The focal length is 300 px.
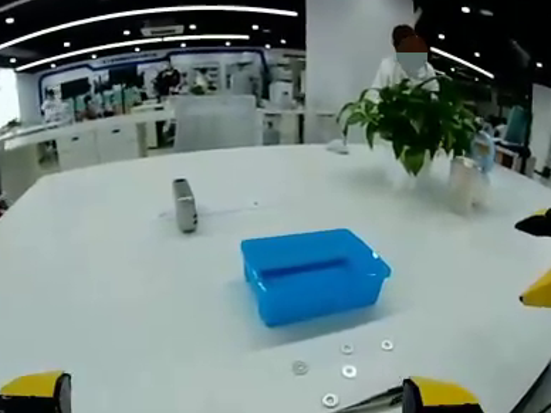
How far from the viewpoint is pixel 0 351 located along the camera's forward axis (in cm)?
21.9

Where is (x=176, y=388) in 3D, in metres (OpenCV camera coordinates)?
(-0.092, 0.175, 0.239)

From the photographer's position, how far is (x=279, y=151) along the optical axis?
1.127 meters

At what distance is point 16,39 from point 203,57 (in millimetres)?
3342

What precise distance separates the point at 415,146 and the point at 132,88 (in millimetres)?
5120

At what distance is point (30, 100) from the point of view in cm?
411.9

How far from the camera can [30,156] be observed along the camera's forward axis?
2.511 m

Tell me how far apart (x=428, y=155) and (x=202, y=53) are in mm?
5143

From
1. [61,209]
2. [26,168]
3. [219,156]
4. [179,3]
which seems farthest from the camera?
[179,3]

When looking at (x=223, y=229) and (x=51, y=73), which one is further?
(x=51, y=73)

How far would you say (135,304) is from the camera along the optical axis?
1.122 feet

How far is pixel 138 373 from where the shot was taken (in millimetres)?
246

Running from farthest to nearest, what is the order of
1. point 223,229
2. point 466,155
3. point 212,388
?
1. point 466,155
2. point 223,229
3. point 212,388

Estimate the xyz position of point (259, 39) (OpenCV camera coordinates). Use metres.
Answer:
(-0.221, -3.172, 5.033)

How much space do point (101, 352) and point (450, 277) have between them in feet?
1.679

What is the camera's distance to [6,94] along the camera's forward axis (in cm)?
347.8

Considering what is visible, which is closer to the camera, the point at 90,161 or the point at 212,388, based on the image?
the point at 212,388

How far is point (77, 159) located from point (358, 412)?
2.716 metres

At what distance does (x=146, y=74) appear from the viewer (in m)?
4.594

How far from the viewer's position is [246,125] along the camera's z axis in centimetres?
175.7

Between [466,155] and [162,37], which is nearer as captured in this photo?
[466,155]

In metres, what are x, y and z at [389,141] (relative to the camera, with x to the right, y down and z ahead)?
(0.308, -0.177, 0.752)

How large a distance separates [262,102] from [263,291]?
3.412m
